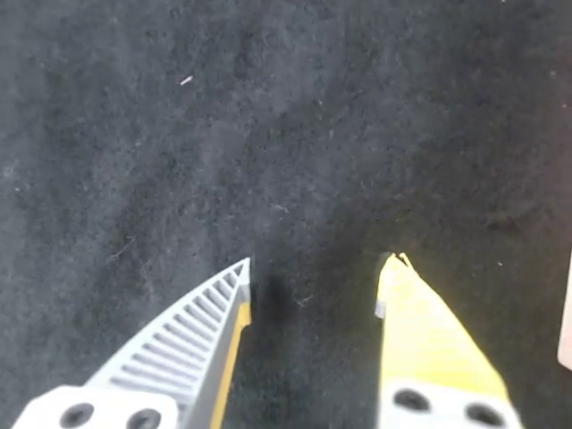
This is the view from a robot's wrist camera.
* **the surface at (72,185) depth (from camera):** 13.1 cm
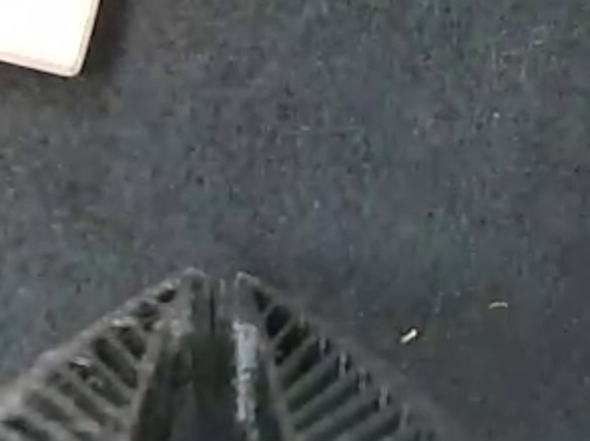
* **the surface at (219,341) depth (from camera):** 13.8 cm
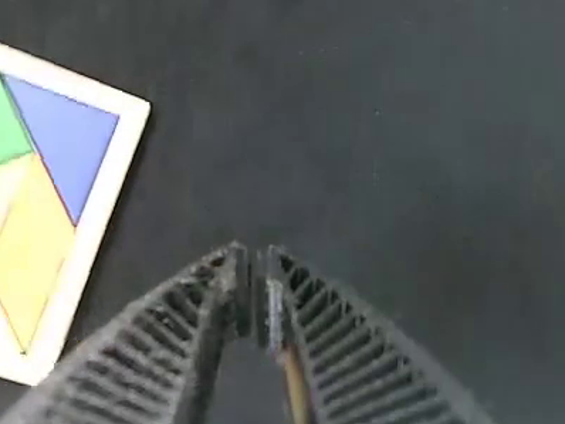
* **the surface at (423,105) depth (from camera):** 32.0 cm
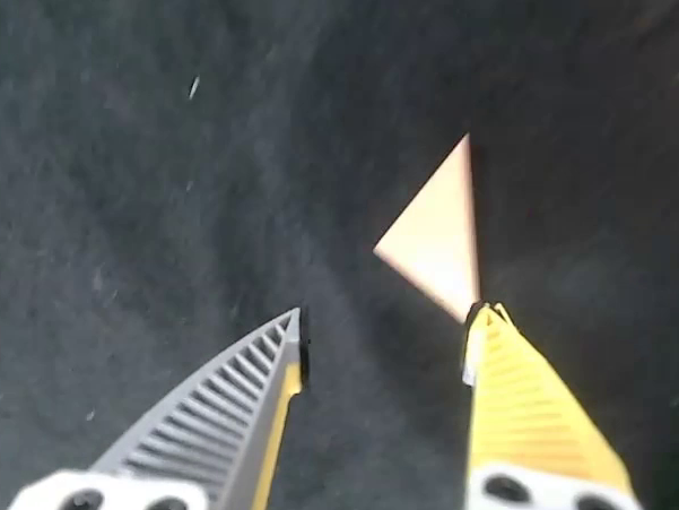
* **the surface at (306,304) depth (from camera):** 15.0 cm
